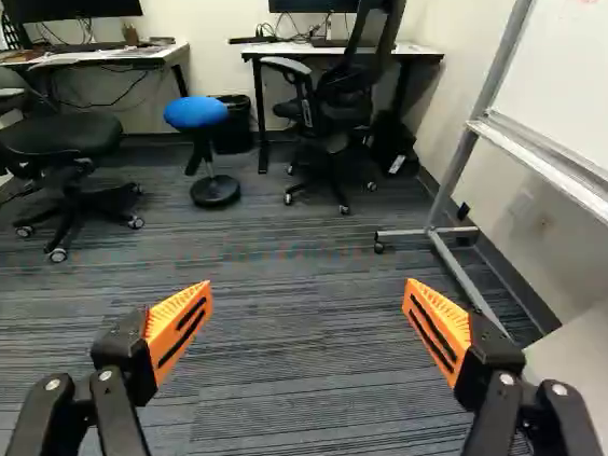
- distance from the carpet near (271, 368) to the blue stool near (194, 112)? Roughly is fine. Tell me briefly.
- My estimate is 1.2 m.
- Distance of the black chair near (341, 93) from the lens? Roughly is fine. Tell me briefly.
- Looks like 1.3 m.
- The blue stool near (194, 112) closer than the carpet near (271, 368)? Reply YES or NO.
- NO
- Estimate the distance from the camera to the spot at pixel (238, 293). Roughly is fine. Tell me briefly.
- Its depth is about 1.2 m.
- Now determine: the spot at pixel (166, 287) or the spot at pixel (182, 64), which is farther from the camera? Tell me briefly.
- The spot at pixel (182, 64) is further.
